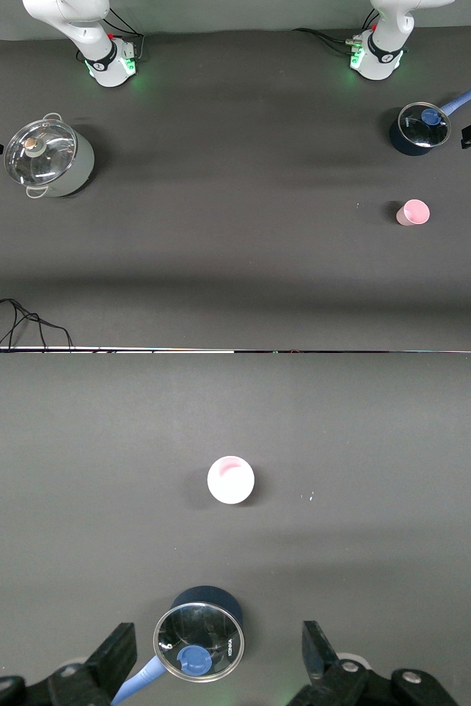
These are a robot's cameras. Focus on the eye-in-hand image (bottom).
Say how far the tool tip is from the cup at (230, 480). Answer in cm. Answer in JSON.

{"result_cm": 38.1}

